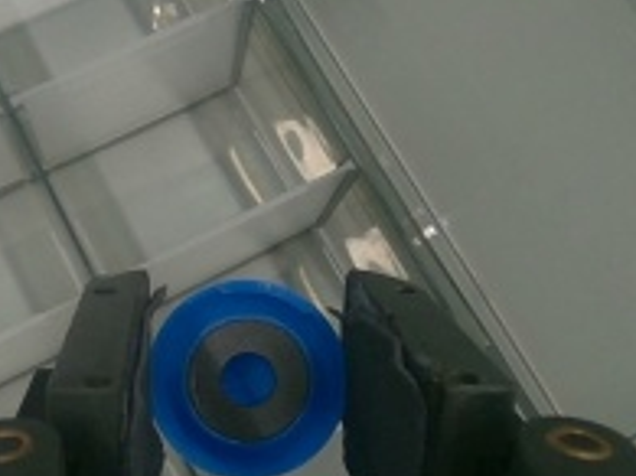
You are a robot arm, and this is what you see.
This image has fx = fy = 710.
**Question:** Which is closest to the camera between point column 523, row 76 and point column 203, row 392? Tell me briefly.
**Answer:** That would be point column 203, row 392.

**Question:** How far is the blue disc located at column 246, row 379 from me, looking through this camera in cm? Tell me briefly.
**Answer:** It's roughly 8.8 cm from the lens.

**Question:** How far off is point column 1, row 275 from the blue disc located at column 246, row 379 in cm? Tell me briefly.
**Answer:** Approximately 11.9 cm.

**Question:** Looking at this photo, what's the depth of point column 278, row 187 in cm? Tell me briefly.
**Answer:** Estimated at 20.4 cm.

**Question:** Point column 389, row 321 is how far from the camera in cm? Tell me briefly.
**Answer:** It's roughly 8.4 cm from the lens.

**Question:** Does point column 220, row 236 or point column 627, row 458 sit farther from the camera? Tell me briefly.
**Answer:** Point column 220, row 236 is more distant.

